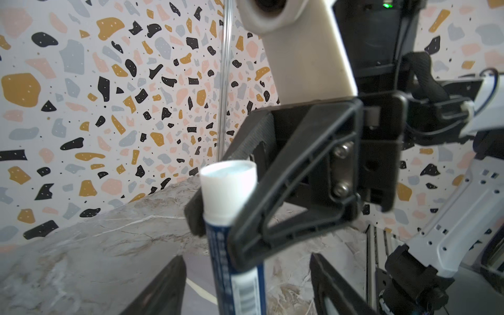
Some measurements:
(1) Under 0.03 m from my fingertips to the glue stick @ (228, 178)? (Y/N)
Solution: N
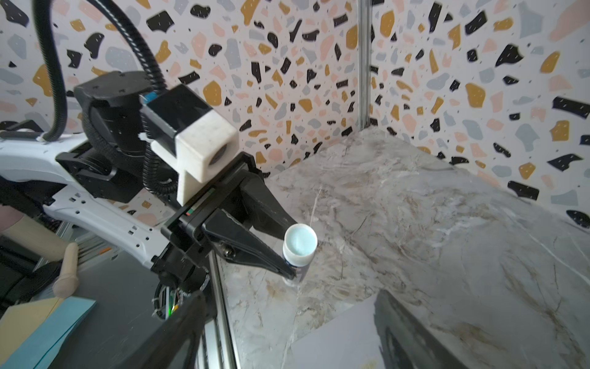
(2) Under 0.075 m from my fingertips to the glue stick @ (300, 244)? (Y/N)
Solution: Y
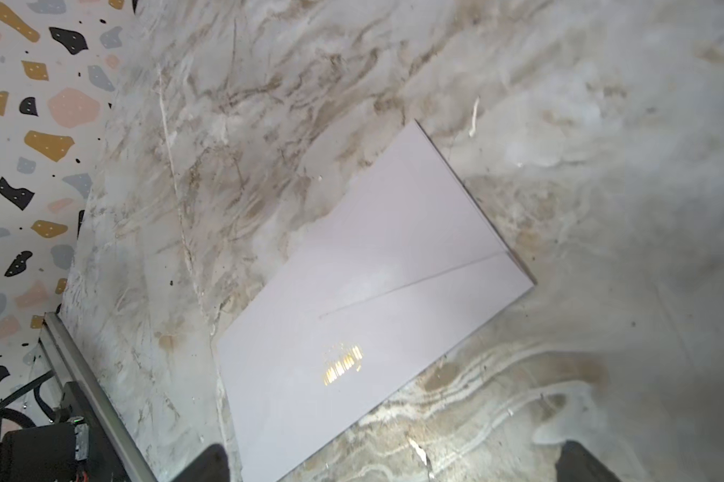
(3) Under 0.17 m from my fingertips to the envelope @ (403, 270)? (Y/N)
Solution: Y
